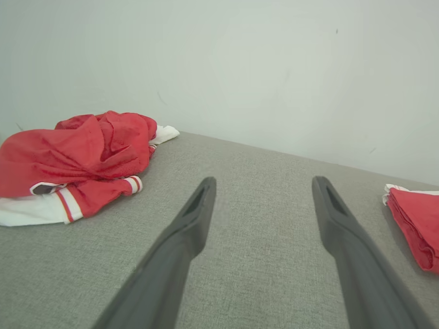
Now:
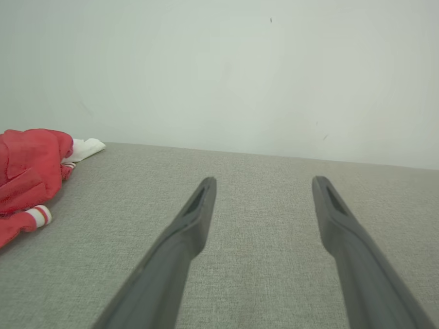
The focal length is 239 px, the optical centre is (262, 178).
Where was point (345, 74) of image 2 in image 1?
[407, 89]
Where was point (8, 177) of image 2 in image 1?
[111, 150]
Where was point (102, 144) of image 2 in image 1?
[177, 132]
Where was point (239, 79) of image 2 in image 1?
[300, 85]
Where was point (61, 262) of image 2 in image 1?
[150, 223]
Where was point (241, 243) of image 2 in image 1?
[294, 234]
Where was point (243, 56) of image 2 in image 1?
[308, 63]
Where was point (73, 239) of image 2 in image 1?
[158, 207]
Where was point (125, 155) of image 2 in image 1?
[194, 144]
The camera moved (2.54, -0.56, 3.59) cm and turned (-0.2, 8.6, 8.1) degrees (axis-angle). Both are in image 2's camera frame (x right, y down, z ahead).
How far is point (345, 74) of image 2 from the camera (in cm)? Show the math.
Same point in image 1: (407, 89)
Lens distortion: small
Without the rotation = (407, 89) rotated by (0.2, -8.6, -8.1) degrees = (349, 79)
Disparity in y = 79 - 74 = 5 px, too small to triangulate
Depth by eye ≈ 56.7 cm
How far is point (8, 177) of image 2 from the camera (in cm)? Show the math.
Same point in image 1: (111, 150)
Lens distortion: too large to triangulate
Depth by eye ≈ 24.0 cm
